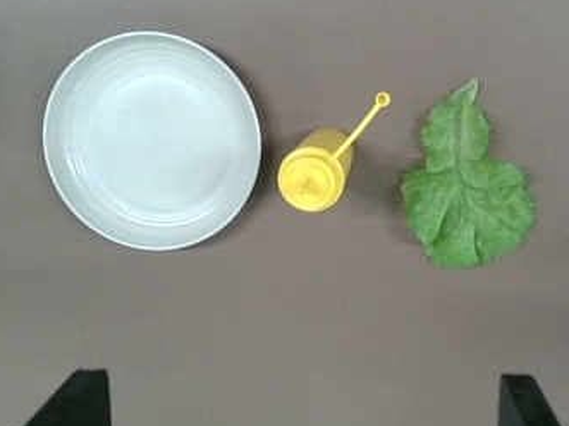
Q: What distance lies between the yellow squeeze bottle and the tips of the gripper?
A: ~301 mm.
